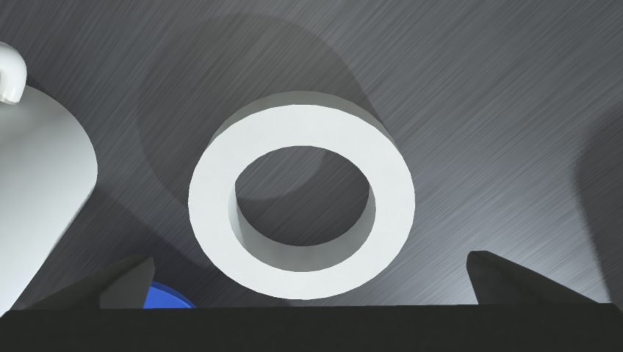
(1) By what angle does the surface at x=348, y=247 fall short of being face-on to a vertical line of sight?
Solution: 90°
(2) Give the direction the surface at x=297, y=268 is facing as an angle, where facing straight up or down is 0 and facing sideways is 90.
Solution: 89°
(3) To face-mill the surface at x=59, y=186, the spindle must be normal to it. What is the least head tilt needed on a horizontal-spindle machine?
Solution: 5°
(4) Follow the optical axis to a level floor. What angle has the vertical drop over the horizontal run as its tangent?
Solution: 64°
